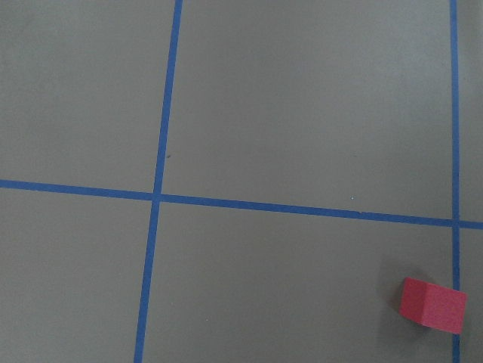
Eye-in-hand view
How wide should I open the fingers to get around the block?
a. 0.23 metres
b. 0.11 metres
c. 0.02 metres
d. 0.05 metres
d.
